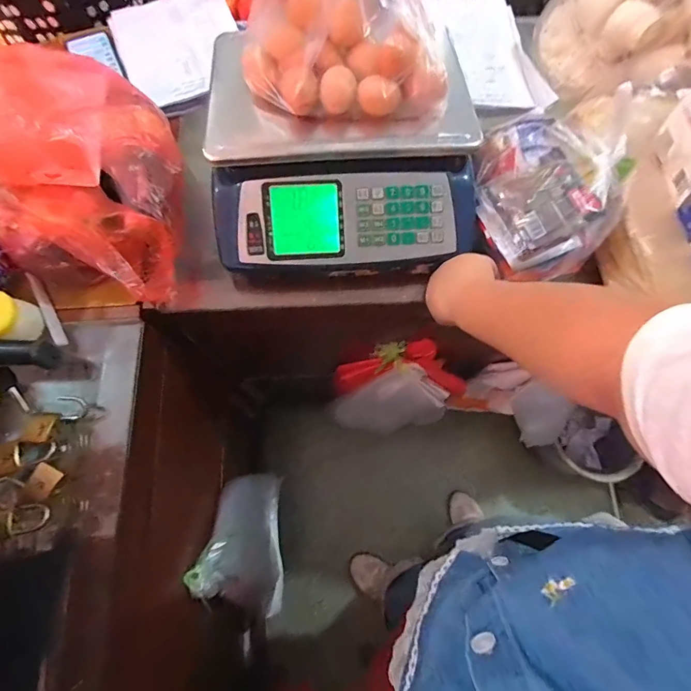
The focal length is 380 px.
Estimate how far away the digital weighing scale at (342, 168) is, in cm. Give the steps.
Endpoints: (203, 144), (481, 144)
Actual size ≈ 37.0 cm
Size in the image = 481 − 203 = 278 px
Distance = focal length × actual size / size in the image = 380 × 37.0 / 278 = 50.6 cm
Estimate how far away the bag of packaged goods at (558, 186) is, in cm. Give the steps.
Endpoints: (541, 111), (541, 280)
Actual size ≈ 22.9 cm
Size in the image = 280 − 111 = 169 px
Distance = focal length × actual size / size in the image = 380 × 22.9 / 169 = 51.5 cm
